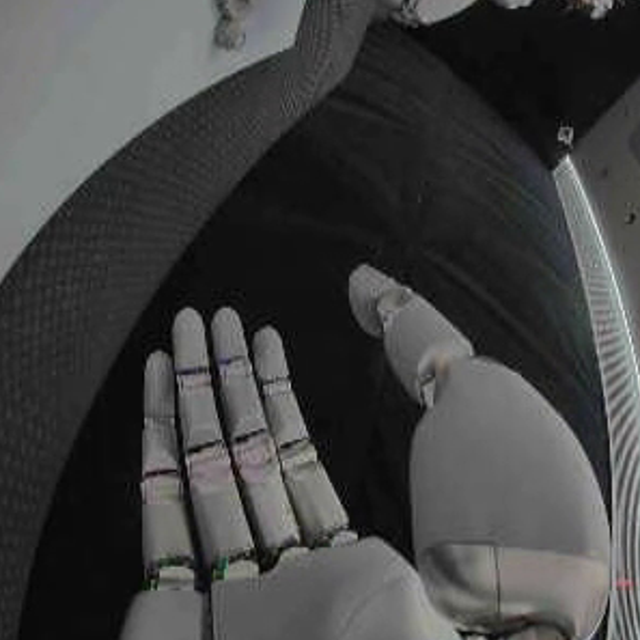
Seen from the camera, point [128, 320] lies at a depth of 26.7 centimetres.
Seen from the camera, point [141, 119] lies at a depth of 16.8 centimetres.
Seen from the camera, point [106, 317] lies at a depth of 22.8 centimetres.
